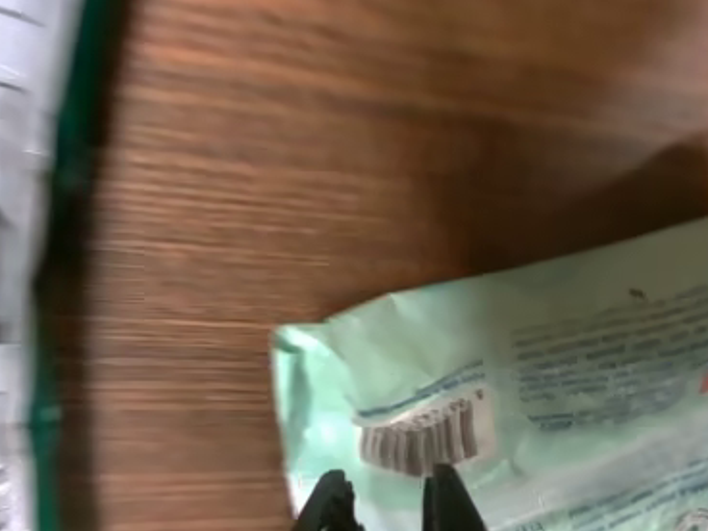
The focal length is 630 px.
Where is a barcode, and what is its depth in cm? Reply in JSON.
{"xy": [431, 441], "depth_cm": 12.0}
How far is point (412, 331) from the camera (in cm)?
12.0
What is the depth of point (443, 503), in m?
0.080
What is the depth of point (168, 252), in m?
0.115
